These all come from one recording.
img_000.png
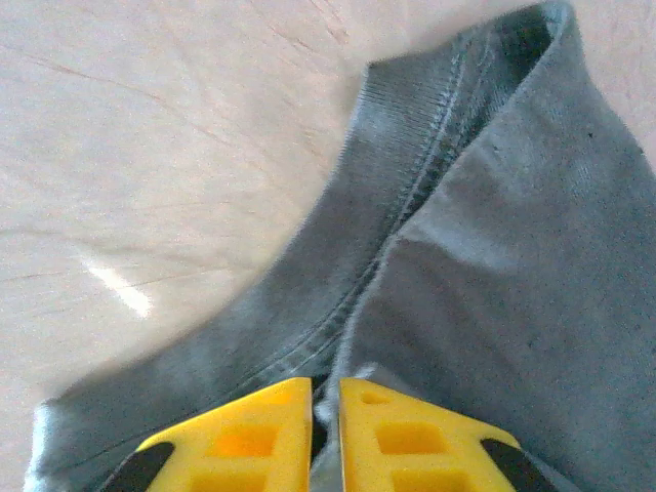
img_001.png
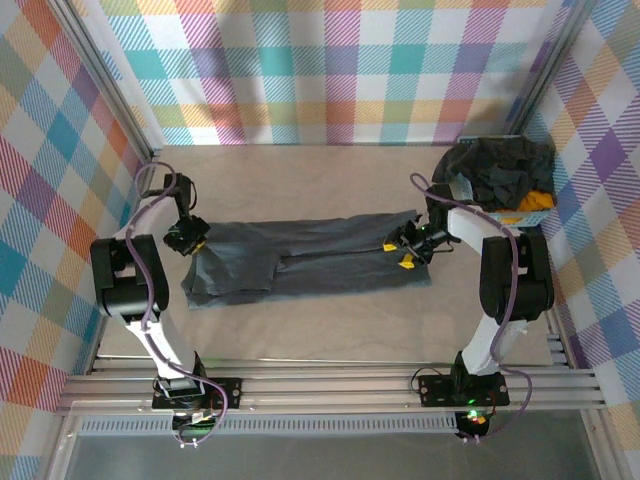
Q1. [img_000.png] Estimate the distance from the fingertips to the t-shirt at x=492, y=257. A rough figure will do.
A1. 7 cm

